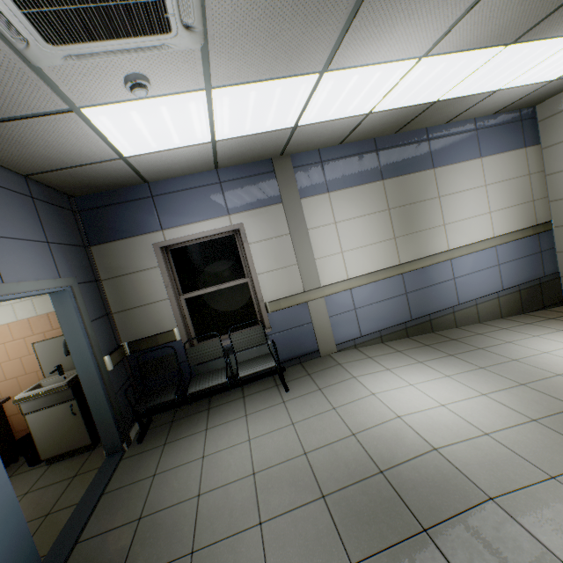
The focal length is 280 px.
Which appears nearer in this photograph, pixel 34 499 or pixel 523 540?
pixel 523 540

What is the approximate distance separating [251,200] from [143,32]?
9.30ft

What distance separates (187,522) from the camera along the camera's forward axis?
2238 millimetres

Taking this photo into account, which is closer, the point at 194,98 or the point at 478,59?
the point at 194,98

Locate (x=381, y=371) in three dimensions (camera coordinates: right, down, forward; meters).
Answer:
(1.36, 1.23, 3.85)

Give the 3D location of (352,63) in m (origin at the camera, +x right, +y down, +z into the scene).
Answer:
(0.61, -1.88, 2.43)

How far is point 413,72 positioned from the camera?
284cm

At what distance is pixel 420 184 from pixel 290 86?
332 cm

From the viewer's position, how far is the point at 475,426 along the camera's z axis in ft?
8.31

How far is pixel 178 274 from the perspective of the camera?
4395 millimetres

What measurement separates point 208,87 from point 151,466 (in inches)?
146

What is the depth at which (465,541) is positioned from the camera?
1.64 meters

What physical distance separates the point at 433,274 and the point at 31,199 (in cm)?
582

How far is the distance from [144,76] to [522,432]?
4040 mm

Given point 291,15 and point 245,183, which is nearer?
point 291,15

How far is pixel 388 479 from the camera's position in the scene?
2.16 meters

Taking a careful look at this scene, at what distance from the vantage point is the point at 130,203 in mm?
4039

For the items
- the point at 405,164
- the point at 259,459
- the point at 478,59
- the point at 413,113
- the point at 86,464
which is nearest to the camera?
the point at 259,459

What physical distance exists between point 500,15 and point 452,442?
353 cm

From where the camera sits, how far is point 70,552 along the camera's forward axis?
222 cm

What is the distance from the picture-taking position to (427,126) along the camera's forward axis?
4754 mm

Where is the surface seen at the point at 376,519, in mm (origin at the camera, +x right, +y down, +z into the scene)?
(641, 1598, 1891)

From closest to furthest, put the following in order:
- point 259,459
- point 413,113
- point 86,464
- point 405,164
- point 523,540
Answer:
point 523,540 < point 259,459 < point 86,464 < point 413,113 < point 405,164
